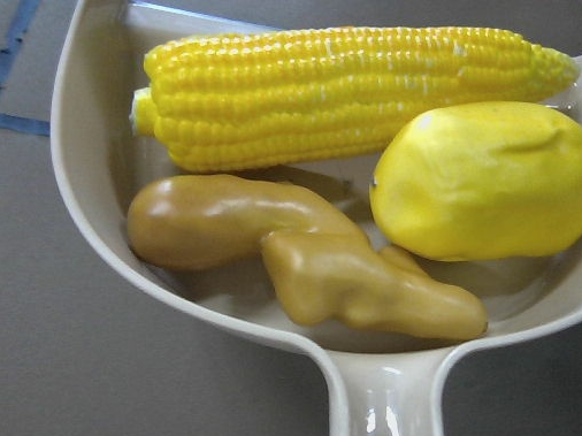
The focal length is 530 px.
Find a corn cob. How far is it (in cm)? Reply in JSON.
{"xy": [235, 102], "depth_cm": 19.1}
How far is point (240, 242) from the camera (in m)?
0.187
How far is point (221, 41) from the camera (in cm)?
19.4
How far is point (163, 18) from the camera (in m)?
0.223
